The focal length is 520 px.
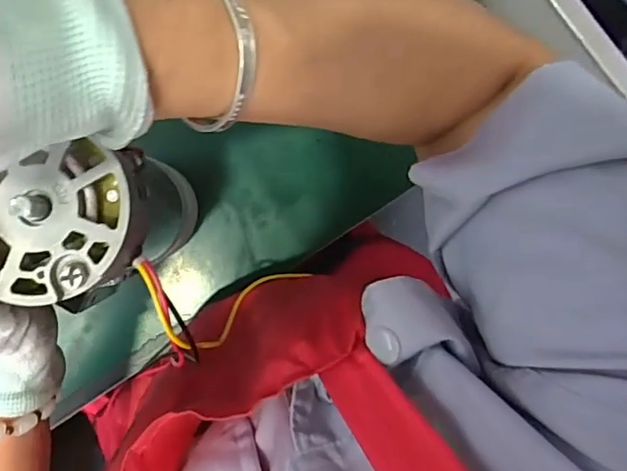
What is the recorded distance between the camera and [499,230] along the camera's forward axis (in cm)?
22.1

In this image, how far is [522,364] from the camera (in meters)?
0.214

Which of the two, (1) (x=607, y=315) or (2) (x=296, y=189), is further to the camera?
(2) (x=296, y=189)

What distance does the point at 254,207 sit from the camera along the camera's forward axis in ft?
1.532

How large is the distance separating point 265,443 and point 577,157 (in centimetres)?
18.5

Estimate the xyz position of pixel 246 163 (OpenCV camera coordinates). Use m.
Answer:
(-0.062, -0.067, 0.459)

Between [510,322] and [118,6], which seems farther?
[510,322]

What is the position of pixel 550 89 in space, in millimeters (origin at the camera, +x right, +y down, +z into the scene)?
(94, -61, 222)

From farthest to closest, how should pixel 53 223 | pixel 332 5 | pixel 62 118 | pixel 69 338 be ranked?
pixel 69 338 > pixel 53 223 > pixel 332 5 > pixel 62 118

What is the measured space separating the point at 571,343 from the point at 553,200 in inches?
1.98

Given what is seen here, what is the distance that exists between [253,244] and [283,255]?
28 mm

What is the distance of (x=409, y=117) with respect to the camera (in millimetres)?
228

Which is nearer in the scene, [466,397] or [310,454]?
[466,397]

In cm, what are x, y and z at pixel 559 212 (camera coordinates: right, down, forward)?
(8.8, -1.1, 20.8)

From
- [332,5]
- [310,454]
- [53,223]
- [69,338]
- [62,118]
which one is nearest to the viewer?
[62,118]

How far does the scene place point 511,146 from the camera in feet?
0.718

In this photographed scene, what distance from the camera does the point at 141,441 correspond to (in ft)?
0.824

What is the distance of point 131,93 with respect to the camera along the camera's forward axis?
13.2cm

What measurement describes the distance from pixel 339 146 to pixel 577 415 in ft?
1.007

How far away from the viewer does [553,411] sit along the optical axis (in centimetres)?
19.1

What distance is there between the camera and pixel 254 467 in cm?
25.4

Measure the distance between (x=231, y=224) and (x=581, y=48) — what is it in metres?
0.320
